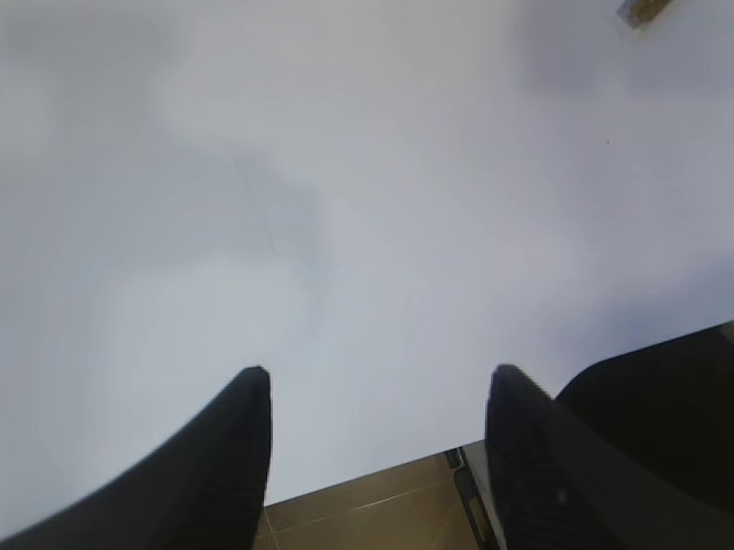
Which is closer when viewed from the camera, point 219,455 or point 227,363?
point 219,455

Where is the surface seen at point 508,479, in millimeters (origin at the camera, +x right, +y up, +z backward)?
(26, -41, -104)

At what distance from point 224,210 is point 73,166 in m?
0.091

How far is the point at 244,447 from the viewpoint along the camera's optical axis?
0.098 meters

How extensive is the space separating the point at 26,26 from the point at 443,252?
10.81 inches

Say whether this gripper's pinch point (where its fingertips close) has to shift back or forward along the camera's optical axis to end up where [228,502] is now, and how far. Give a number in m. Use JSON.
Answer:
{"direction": "back", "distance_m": 0.031}

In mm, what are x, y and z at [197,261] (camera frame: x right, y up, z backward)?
(-101, -3, -337)

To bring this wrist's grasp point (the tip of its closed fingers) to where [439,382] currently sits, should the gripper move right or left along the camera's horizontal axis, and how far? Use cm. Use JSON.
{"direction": "right", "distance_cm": 4.1}

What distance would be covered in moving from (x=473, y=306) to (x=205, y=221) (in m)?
0.166

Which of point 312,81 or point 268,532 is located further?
point 268,532

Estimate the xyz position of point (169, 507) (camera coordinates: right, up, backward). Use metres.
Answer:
(-0.024, -0.031, -0.070)

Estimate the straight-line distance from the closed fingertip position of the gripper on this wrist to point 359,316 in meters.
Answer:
0.216

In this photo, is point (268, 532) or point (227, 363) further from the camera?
point (268, 532)

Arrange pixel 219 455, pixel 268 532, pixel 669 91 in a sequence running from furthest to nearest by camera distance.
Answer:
pixel 268 532 → pixel 669 91 → pixel 219 455

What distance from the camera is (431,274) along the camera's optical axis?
1.094 feet

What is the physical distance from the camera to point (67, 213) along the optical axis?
1.106 feet

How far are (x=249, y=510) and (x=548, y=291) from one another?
26.5 cm

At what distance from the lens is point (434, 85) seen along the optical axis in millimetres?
324

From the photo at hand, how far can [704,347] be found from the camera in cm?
33.2

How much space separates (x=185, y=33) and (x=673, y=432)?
367 millimetres

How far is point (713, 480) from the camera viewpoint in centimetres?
33.3

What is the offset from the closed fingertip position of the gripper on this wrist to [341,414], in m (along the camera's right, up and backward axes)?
(-0.018, -0.064, -0.222)

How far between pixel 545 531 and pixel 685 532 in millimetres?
27

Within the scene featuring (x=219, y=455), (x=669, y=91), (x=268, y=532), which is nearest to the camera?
(x=219, y=455)

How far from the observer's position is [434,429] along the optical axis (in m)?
0.341

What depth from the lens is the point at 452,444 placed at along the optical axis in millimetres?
342

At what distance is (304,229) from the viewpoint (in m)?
0.333
